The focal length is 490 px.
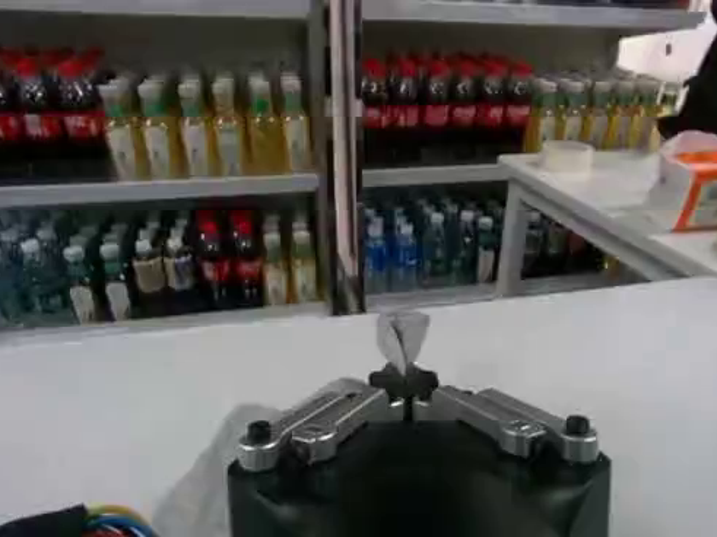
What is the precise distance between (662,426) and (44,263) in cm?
120.0

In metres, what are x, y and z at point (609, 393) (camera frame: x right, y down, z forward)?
(0.179, 0.089, 0.330)

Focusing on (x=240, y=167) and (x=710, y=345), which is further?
(x=240, y=167)

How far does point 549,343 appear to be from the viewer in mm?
388

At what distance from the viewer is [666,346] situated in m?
0.381

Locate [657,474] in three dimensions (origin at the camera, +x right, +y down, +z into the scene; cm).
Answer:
(17.4, 12.0, 26.5)

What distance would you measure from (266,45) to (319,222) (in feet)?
1.753

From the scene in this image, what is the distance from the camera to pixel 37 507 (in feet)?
0.853

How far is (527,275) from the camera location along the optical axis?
133.9cm

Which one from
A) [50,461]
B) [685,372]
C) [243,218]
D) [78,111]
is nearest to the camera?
[50,461]

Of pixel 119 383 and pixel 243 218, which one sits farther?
pixel 243 218

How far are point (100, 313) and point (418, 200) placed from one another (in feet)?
2.758

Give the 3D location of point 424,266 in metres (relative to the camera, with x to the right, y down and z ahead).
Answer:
(0.175, -0.005, 1.268)

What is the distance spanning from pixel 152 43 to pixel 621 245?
120.0 cm

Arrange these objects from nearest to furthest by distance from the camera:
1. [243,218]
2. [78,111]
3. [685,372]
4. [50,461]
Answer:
[50,461] < [685,372] < [78,111] < [243,218]

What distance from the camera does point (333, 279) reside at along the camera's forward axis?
1.167 m

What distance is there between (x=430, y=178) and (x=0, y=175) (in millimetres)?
913

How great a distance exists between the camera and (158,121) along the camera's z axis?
104.5 centimetres

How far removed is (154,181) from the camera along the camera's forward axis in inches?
41.48

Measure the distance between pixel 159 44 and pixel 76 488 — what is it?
1259 mm

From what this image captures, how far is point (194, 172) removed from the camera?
1085 millimetres

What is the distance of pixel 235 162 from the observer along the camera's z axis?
1090 millimetres

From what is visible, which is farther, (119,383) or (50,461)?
(119,383)
